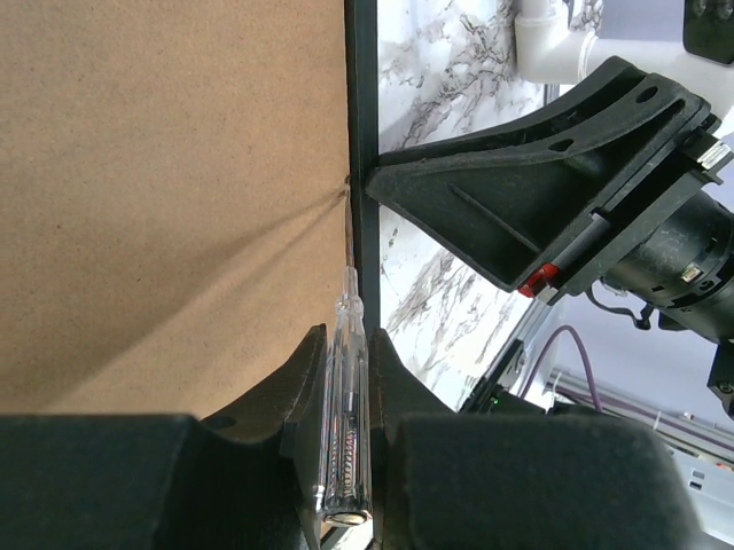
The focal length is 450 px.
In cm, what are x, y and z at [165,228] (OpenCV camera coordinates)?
(-6.4, -1.6, 14.0)

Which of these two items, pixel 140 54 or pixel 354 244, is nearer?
pixel 140 54

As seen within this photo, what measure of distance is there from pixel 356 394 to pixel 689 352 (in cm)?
72.6

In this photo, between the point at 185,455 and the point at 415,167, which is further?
the point at 415,167

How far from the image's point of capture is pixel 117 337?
0.138m

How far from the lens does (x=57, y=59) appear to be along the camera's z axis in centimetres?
10.5

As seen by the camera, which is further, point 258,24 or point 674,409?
point 674,409

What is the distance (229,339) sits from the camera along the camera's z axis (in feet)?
0.576

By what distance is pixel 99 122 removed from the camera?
11.6 cm

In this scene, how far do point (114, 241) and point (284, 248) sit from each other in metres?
0.068

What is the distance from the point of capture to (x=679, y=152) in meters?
0.166

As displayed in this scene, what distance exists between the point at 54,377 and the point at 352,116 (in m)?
0.143

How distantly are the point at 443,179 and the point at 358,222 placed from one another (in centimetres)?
4.6

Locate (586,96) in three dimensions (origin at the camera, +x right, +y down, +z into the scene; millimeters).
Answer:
(93, -80, 193)

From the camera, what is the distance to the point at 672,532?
2.9 cm

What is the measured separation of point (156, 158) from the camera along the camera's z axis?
0.131 m

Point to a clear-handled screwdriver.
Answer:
[346,425]

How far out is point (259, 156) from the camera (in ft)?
0.523
